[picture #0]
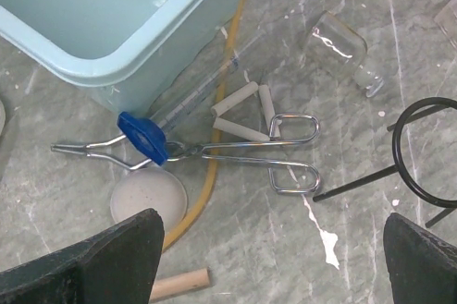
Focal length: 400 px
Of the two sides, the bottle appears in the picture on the right.
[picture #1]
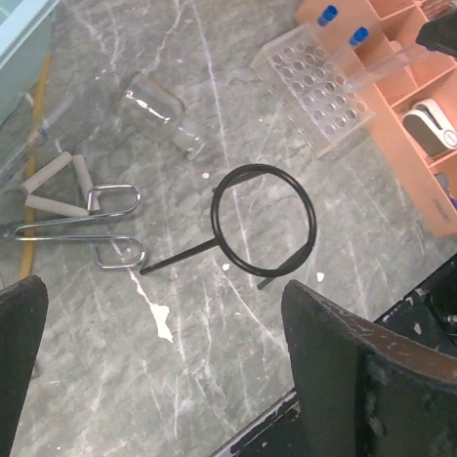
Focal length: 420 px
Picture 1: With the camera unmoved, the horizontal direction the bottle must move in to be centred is right.
